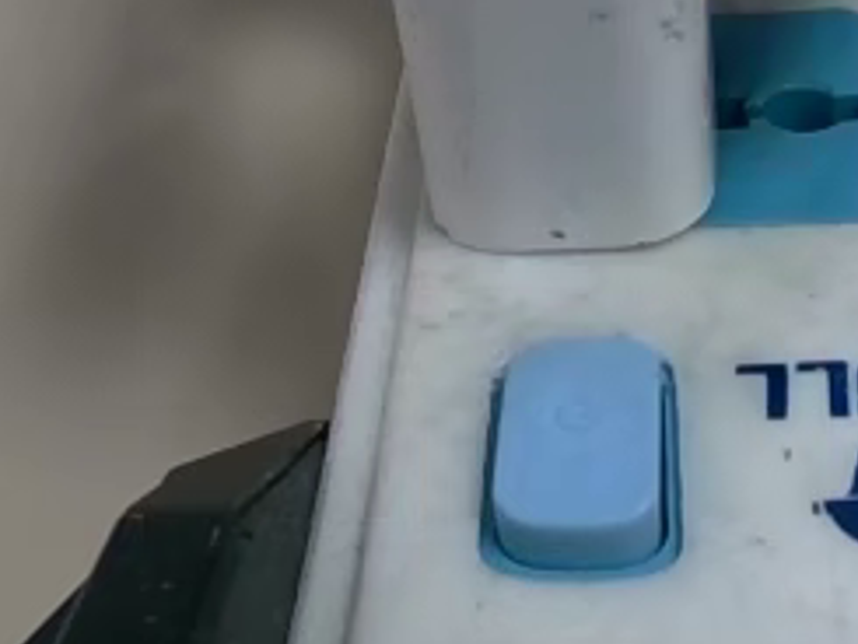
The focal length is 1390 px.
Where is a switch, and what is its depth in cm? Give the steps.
Position in the image: (576, 481)
Endpoints: (495, 455), (667, 455)
Span in the image = 667 − 495 = 172 px
Physical span ≈ 1.1 cm
Depth = focal length × physical span / span in the image = 1390 × 1.1 / 172 = 8.9 cm
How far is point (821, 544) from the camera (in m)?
0.088
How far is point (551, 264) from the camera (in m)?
0.109
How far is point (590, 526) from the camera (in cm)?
8.6
